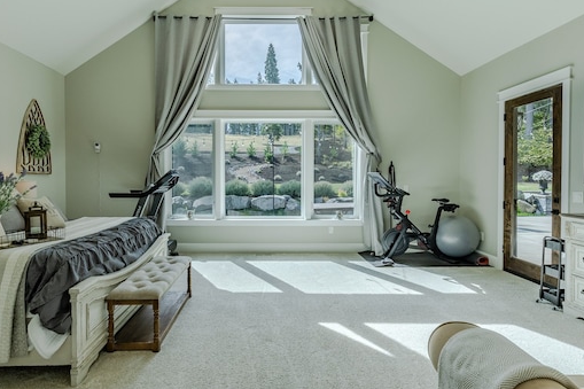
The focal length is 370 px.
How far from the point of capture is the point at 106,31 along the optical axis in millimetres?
5242

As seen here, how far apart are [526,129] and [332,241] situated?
308 centimetres

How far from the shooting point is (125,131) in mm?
5791

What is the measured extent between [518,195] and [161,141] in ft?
16.8

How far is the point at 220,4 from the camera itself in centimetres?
578

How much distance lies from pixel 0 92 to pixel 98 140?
1632 mm

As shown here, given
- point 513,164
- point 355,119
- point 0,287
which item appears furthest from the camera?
point 355,119

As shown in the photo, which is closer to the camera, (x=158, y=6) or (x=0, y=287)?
(x=0, y=287)

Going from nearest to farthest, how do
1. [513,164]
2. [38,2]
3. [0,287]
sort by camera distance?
[0,287], [38,2], [513,164]

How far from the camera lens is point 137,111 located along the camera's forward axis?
228 inches

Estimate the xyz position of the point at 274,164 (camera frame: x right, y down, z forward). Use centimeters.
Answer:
(-31, -51, 619)

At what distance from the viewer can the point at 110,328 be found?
2665mm

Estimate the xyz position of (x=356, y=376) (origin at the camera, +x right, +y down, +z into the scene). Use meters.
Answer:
(0.41, 1.19, 2.49)

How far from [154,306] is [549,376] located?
2.43 metres

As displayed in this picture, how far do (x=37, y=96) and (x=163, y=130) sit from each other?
5.94 feet

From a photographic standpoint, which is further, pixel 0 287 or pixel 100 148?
pixel 100 148

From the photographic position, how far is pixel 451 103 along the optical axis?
20.2ft

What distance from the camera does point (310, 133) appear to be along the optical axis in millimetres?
6102

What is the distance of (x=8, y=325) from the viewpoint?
2.10 m

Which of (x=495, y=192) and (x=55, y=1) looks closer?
(x=55, y=1)

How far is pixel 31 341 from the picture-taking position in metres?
2.13

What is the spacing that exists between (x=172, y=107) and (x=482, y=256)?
519 centimetres

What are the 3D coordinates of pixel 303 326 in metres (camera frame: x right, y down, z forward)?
(0.09, 1.14, 3.25)
